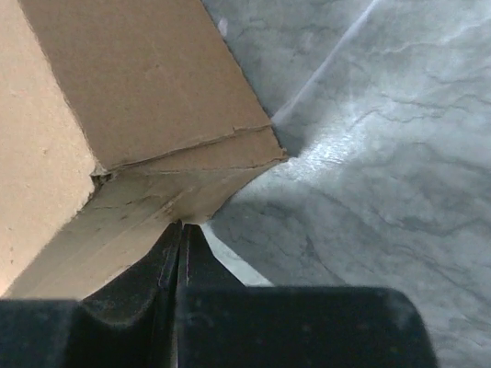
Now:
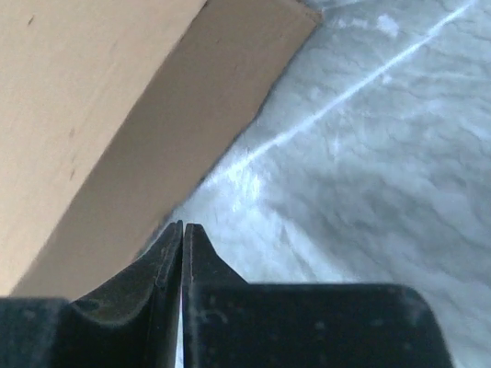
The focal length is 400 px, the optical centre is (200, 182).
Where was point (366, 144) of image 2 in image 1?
[396, 99]
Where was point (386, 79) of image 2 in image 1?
out of view
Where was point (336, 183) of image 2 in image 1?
[364, 166]
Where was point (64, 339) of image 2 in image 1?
on the gripper
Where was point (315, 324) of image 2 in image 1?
on the gripper
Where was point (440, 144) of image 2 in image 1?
out of view
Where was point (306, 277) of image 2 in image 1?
hidden
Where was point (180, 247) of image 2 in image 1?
on the gripper
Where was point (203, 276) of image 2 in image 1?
on the gripper
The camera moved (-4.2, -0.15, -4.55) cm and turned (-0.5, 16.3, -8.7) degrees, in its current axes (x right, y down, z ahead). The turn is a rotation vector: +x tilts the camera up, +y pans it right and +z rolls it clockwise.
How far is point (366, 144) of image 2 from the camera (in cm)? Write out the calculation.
Match in image 1: (396, 99)
Lens distortion: small
Without the rotation = (396, 99) rotated by (0.5, -16.3, 8.7) degrees = (279, 123)
Disparity in x = 279 - 366 = -87 px
Pixels from centre = 279 - 200 = 79 px
Depth = (focal length * move right - pixels from centre * move ahead) / disparity = (400 * (-4.2) - 79 * (-4.55)) / (-87) = (-1680 - (-359.45)) / (-87) = -1320.55 / (-87) = 15.2 cm
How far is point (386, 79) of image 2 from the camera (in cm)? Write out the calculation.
Match in image 1: out of view, so can't triangulate
Estimated depth: about 14.4 cm
